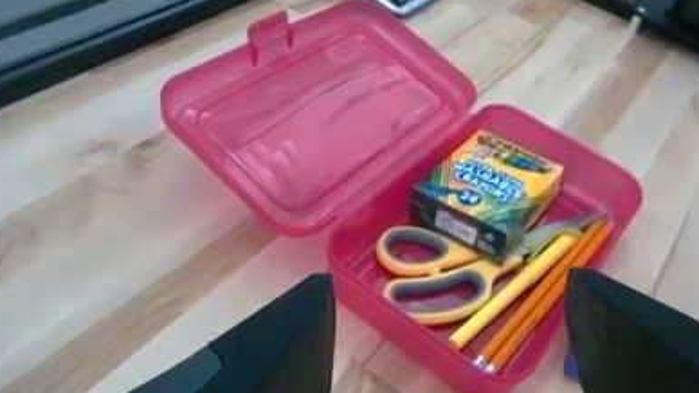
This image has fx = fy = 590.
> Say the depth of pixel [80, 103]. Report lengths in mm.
460 millimetres.
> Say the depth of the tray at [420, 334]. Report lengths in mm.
320 millimetres.
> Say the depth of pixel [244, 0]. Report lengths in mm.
587 millimetres.
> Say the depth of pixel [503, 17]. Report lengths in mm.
642 millimetres.
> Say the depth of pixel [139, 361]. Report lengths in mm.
323 millimetres.
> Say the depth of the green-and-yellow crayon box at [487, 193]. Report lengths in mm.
383 millimetres.
